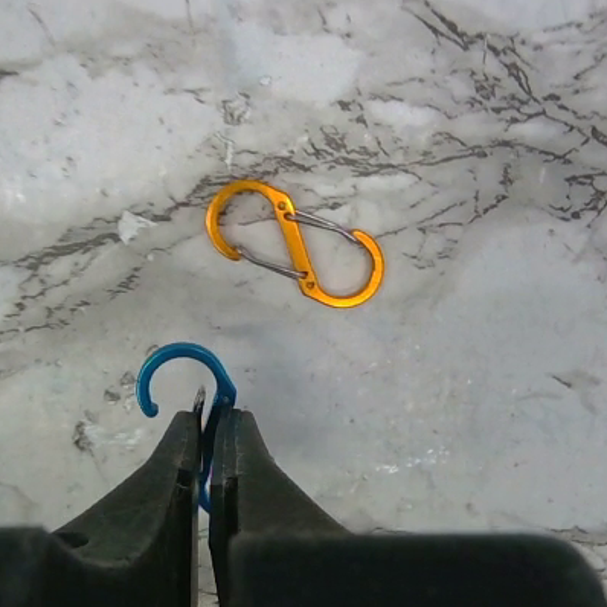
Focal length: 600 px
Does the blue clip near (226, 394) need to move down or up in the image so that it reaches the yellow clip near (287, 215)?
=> up
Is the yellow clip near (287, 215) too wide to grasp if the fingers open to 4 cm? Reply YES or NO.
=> NO
